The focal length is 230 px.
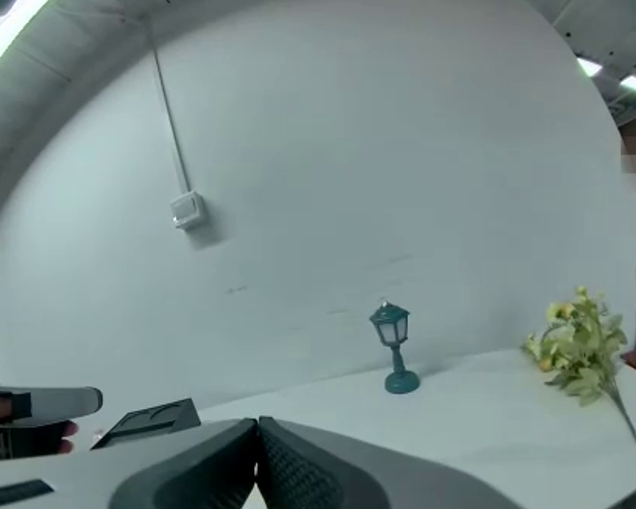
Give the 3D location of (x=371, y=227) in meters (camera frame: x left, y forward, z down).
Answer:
(-0.143, 0.638, -0.072)

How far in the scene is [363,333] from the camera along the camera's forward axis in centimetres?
60.4

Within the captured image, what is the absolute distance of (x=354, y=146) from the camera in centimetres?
66.4

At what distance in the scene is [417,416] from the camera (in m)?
0.348

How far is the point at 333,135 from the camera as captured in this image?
668 millimetres

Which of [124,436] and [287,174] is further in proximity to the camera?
[287,174]

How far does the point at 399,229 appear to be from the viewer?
2.093 ft

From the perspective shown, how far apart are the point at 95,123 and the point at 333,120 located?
1.005m

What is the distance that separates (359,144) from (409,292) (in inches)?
16.76

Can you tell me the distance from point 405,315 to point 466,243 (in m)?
0.340

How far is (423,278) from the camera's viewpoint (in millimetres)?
623

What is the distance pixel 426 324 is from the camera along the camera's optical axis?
608 millimetres

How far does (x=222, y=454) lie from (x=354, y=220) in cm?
62.0

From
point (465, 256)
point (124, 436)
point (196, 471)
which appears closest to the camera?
point (196, 471)

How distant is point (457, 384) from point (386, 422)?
17.6cm

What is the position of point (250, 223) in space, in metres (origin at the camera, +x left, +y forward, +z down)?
(0.185, 0.638, -0.092)

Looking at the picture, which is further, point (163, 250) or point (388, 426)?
point (163, 250)

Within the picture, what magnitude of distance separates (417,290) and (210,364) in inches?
24.87

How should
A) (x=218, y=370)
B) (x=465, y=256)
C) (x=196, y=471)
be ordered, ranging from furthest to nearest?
(x=465, y=256)
(x=218, y=370)
(x=196, y=471)

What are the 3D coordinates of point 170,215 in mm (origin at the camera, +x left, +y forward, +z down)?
(451, 642, -142)

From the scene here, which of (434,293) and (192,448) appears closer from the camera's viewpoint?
(192,448)

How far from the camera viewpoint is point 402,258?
0.629m

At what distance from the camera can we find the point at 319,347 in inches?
23.56
